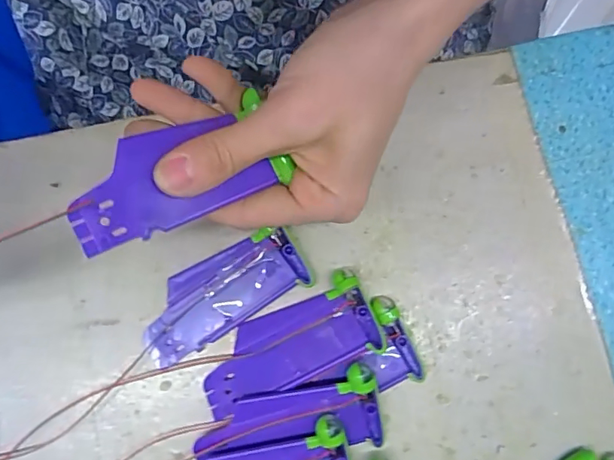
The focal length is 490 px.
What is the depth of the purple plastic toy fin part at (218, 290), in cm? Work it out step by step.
Opposite edges: (144, 340), (296, 248)
True span ~ 9.0 cm
Span in the image = sqrt((296 - 144)**2 + (340 - 248)**2) = 178 px
Distance = focal length * true span / span in the image = 490 * 9.0 / 178 = 24.8 cm
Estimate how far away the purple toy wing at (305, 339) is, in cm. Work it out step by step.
Opposite edges: (203, 383), (369, 307)
True span ~ 8.9 cm
Span in the image = sqrt((369 - 203)**2 + (383 - 307)**2) = 183 px
Distance = focal length * true span / span in the image = 490 * 8.9 / 183 = 23.8 cm
